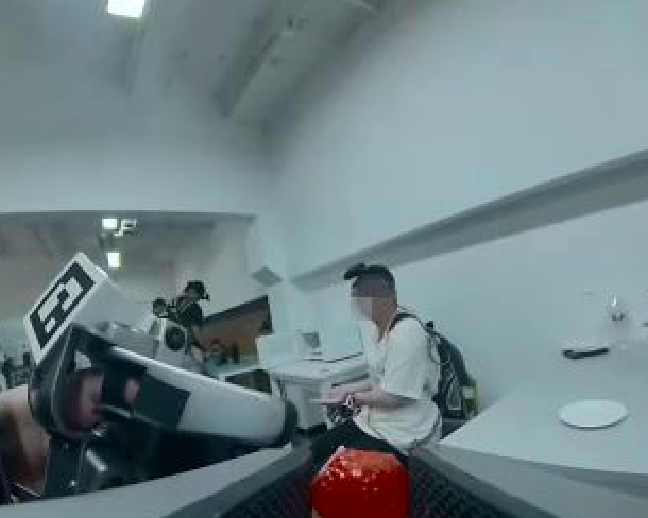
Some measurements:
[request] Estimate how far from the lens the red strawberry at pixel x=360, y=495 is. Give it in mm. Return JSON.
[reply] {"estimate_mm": 86}
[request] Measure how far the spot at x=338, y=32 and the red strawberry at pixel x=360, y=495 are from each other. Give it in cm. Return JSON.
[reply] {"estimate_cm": 270.3}
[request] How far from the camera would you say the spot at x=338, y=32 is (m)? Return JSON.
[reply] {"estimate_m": 2.152}
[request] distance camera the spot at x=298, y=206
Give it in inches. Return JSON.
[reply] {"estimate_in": 106.8}
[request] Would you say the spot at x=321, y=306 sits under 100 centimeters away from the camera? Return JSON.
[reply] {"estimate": false}
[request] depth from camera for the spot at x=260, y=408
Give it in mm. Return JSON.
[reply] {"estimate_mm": 146}
